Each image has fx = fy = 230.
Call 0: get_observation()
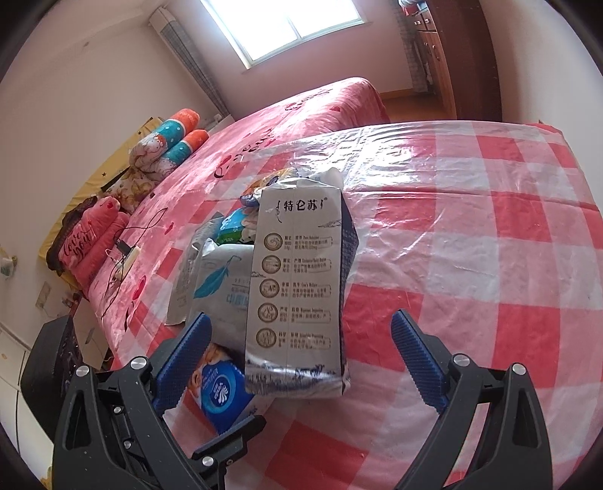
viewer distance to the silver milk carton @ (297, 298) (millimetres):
127
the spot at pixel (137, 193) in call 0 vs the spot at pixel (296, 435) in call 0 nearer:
spot at pixel (296, 435) in call 0
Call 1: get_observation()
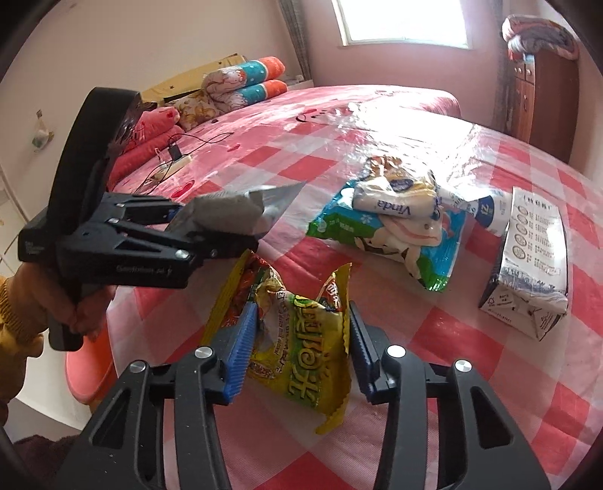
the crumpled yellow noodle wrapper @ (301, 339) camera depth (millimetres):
102
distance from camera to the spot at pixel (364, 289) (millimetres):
146
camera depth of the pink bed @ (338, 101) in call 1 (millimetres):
947
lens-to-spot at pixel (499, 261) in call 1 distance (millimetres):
111
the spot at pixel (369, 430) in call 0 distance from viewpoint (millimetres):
106
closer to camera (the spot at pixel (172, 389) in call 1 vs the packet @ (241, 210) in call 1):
spot at pixel (172, 389) in call 1
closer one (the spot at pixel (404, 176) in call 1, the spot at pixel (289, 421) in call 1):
spot at pixel (289, 421) in call 1
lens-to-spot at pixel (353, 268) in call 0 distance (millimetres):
187
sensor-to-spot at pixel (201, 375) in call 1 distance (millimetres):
62
